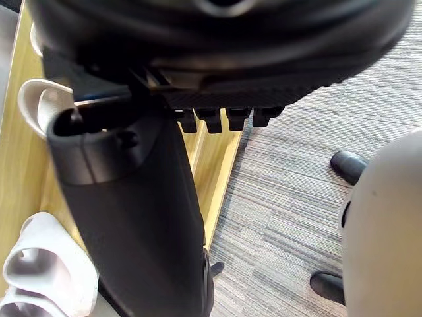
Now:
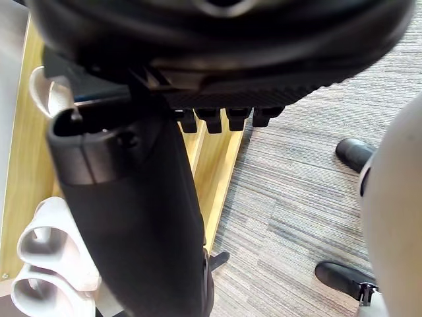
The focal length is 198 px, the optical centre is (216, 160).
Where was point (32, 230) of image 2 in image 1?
[19, 251]
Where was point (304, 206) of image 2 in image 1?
[300, 216]
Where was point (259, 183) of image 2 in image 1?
[254, 192]
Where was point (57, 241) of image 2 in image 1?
[46, 260]
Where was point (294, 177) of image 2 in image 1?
[289, 188]
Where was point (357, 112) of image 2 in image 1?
[352, 125]
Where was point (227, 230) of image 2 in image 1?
[221, 239]
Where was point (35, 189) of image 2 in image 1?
[21, 203]
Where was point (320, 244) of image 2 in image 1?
[314, 254]
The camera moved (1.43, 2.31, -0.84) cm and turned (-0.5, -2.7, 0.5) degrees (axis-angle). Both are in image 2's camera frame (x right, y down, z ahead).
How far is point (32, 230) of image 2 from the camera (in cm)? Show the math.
Match in image 1: (19, 251)
Lens distortion: too large to triangulate
Depth ≈ 30.5 cm
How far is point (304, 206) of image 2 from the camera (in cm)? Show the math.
Match in image 1: (300, 216)
Lens distortion: small
Without the rotation = (300, 216) rotated by (0.5, 2.7, -0.5) degrees = (312, 215)
Shift in y = 215 − 206 = 9 px, too small to triangulate
Depth ≈ 55.2 cm
